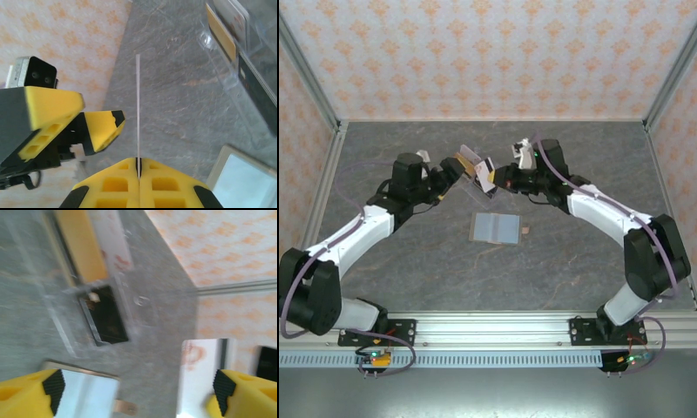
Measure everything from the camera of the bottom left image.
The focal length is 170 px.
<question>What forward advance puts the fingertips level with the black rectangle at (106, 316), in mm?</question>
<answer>~143 mm.</answer>
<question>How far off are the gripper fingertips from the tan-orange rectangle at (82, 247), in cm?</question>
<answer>~17.8 cm.</answer>
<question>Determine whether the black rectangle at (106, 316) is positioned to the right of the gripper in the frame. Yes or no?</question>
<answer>No.</answer>
